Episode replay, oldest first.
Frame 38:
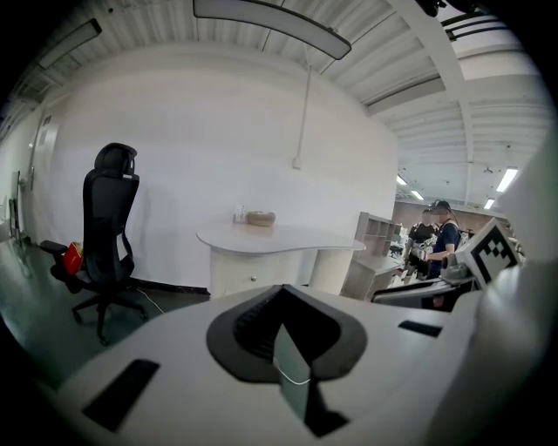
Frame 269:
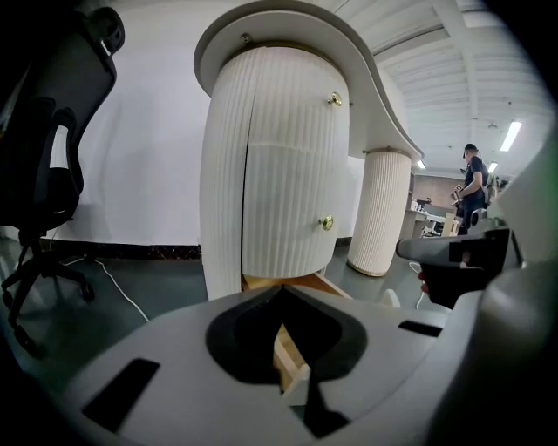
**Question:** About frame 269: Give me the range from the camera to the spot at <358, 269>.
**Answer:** 68.6 centimeters

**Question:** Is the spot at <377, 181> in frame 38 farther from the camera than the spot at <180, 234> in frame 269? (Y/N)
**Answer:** Y

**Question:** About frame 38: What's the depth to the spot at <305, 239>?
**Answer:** 78.5 centimeters

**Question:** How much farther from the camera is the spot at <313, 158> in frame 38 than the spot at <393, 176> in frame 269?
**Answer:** 58.0 centimeters

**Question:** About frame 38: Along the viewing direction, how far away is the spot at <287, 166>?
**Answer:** 105.5 centimeters

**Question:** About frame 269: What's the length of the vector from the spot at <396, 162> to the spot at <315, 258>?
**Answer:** 70.2 centimeters

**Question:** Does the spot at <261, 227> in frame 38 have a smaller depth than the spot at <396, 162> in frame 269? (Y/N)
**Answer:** N

